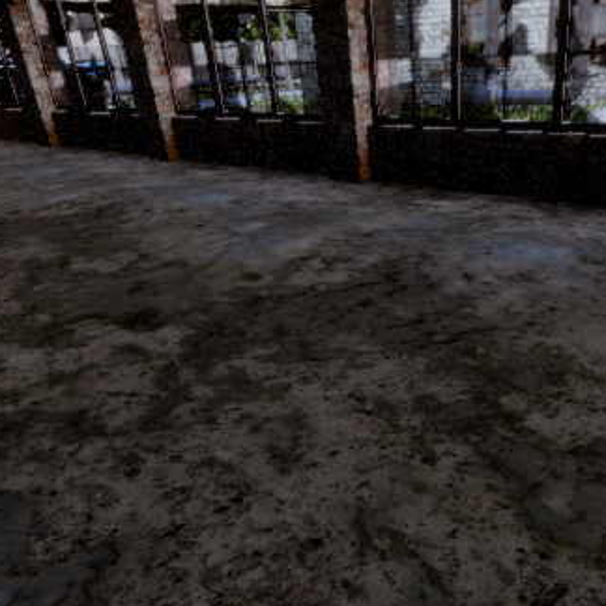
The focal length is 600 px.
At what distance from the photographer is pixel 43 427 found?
319 cm

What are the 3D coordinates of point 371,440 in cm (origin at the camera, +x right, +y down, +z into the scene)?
(32, 64, 268)

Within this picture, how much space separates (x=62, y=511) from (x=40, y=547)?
0.64 ft

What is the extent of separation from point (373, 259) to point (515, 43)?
80.8 feet

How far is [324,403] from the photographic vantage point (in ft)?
9.99

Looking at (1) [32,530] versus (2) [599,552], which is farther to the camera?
(1) [32,530]

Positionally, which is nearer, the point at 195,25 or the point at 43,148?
the point at 43,148

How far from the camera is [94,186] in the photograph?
956cm

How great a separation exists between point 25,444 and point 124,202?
18.3 ft

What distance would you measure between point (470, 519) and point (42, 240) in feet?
19.2

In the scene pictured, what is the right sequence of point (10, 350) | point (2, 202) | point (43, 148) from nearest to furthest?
1. point (10, 350)
2. point (2, 202)
3. point (43, 148)

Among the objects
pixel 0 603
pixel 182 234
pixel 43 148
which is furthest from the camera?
pixel 43 148

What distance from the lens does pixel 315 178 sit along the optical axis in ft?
28.6

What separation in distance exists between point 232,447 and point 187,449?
21 centimetres

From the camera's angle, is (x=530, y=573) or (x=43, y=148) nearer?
(x=530, y=573)

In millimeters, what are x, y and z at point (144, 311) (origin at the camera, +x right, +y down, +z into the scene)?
(-1086, 89, 4551)

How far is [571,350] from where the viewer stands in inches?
126

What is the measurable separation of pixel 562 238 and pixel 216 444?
3.76m

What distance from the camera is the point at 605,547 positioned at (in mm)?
1877

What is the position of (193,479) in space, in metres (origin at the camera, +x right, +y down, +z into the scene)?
(-0.45, 0.76, 2.61)

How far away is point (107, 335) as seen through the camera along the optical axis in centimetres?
421

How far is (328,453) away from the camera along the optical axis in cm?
264

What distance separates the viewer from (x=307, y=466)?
8.43 ft
